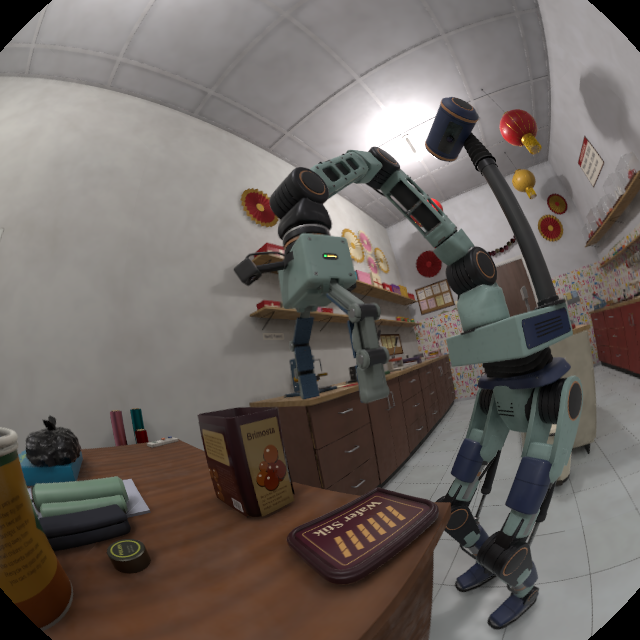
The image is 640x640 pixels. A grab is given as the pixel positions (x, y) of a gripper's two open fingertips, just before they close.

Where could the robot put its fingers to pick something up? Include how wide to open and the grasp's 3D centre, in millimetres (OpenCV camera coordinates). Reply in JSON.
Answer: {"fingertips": [[105, 566], [156, 552]], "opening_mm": 74, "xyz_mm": [-222, 283, 134]}

